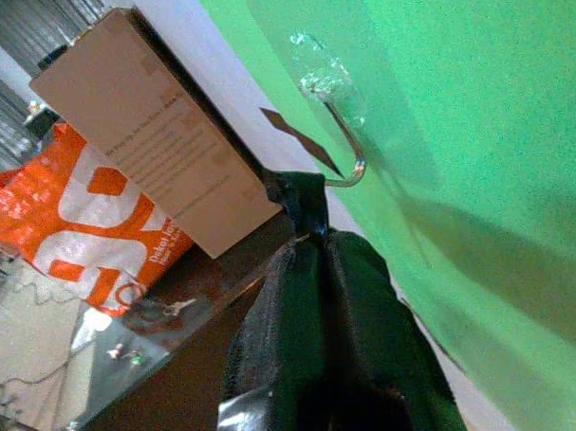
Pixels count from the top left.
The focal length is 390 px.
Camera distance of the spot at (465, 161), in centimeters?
7.3
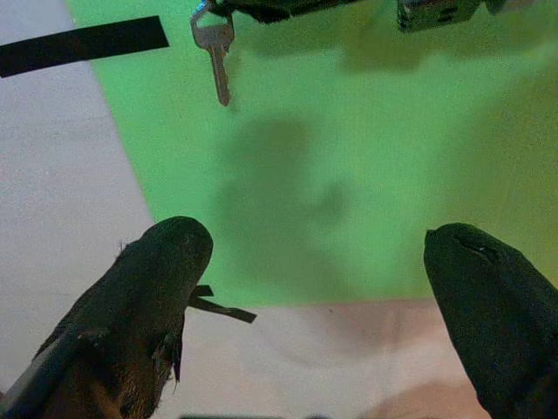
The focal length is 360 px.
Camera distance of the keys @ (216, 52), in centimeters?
21.5
